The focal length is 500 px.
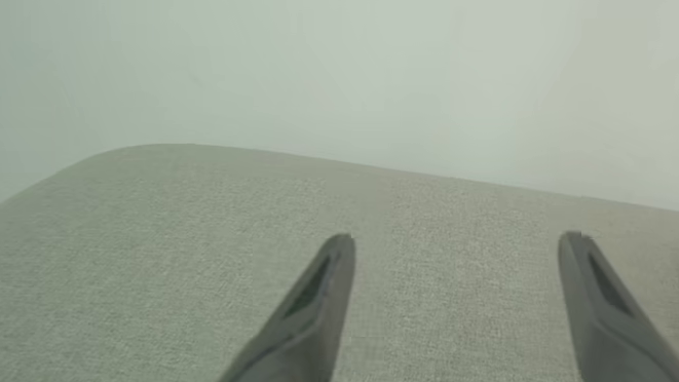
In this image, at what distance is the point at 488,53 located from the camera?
1.953 ft

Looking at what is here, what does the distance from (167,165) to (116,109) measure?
0.976ft

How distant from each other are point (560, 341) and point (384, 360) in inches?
4.04

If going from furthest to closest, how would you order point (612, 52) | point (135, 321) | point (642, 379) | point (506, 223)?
point (612, 52) → point (506, 223) → point (135, 321) → point (642, 379)

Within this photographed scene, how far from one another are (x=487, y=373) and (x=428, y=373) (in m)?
0.031

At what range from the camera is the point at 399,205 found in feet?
1.353

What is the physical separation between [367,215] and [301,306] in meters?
0.306

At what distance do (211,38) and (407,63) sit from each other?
0.243 meters

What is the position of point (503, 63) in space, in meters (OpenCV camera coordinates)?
(0.200, -0.158, 0.595)

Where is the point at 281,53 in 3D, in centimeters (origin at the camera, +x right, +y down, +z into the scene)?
(-6.6, -16.8, 65.9)

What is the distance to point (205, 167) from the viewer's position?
485 millimetres

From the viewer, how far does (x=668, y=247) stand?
357 millimetres

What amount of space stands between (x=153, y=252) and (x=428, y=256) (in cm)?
18.2

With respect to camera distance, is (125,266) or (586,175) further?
(586,175)

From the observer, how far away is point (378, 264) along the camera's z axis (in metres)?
0.333

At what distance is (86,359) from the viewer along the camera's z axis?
0.271 meters

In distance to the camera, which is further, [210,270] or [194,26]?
[194,26]

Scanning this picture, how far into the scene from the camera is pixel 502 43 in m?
0.587

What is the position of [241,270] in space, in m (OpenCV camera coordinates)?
(-0.060, 0.051, 0.331)

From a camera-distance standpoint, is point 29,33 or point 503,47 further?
point 29,33

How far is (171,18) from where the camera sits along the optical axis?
2.216 ft

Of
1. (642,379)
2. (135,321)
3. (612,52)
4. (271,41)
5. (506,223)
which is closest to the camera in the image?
(642,379)

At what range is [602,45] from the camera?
21.90 inches
